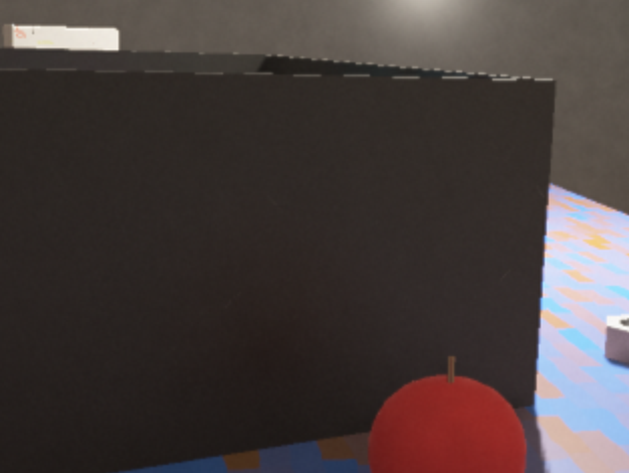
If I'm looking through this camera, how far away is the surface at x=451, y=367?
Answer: Somewhere near 0.391 metres.
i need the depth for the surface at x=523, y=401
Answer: 0.528 metres from the camera.
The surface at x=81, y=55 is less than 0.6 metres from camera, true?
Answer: No
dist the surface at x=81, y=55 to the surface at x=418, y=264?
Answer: I'd say 0.411 metres.
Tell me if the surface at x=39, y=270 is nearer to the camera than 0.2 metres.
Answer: No
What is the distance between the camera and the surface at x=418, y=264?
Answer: 0.487 metres or so.
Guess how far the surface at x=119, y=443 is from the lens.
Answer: About 0.445 metres.
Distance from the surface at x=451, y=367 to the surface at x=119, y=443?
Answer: ~0.151 metres
